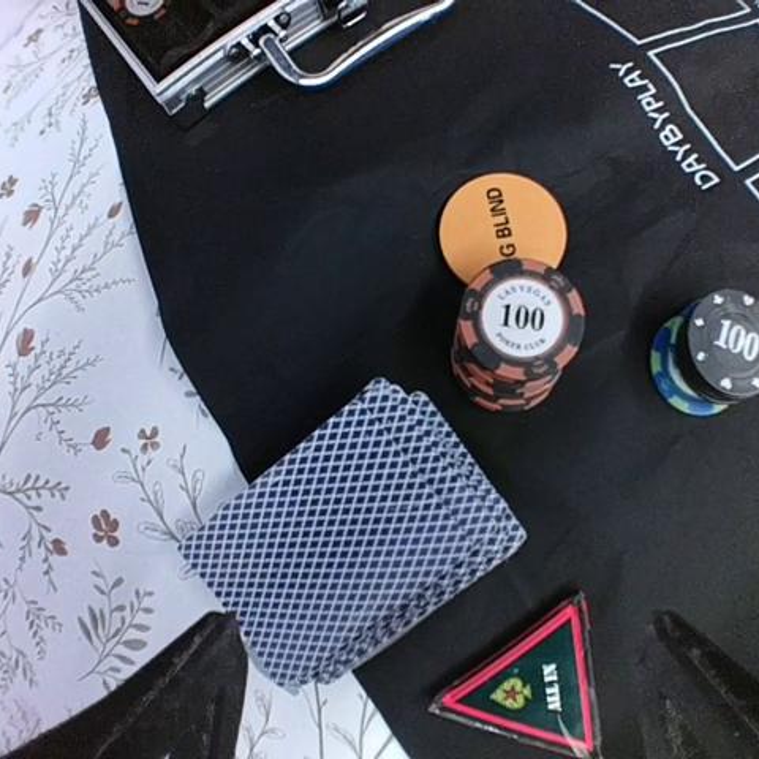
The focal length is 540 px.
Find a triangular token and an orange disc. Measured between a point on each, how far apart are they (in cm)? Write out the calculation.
Triangular token: pixel (528, 694), depth ≈ 16.9 cm
Orange disc: pixel (500, 217), depth ≈ 20.0 cm
Gap across the image ≈ 17.6 cm
Depth gap = 20.0 − 16.9 = 3.1 cm
Total distance = √(gap across the image² + depth gap²) = √(17.6² + 3.1²) = 17.9 cm
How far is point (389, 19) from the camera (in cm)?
22.8
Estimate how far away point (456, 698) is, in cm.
17.0
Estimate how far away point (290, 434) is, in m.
0.194
